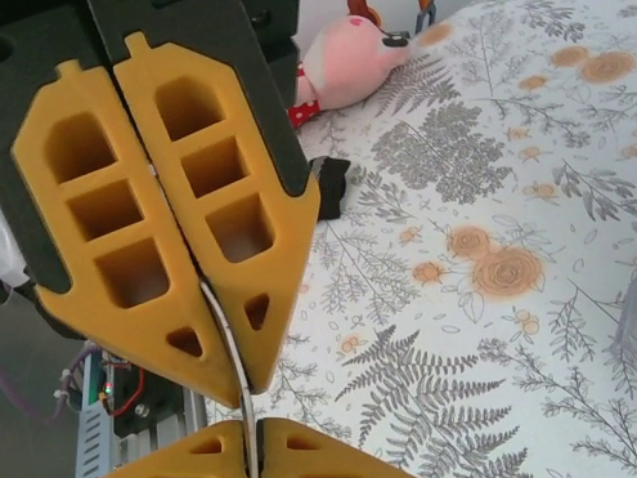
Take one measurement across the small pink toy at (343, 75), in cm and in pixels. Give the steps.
Actual span ≈ 8.2 cm
Edge pixels: (313, 43), (364, 97)
Span in pixels = √((364 − 313)² + (97 − 43)²) = 74 px
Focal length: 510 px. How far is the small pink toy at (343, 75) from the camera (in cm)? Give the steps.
Distance = focal length × actual span ÷ span in pixels = 510 × 8.2 ÷ 74 = 56.5 cm
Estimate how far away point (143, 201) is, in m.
0.087
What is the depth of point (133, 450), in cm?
43.5
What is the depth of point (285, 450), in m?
0.079
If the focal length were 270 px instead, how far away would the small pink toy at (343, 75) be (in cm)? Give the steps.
Distance = focal length × actual span ÷ span in pixels = 270 × 8.2 ÷ 74 = 29.9 cm
